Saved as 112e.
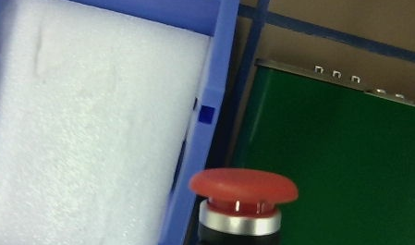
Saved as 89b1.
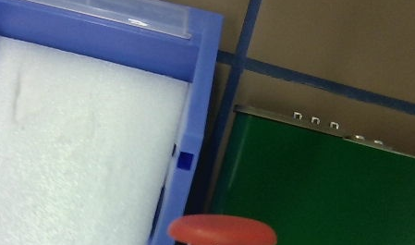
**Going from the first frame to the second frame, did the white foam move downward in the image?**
yes

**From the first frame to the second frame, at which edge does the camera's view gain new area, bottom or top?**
top

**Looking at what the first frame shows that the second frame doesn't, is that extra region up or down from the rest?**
down

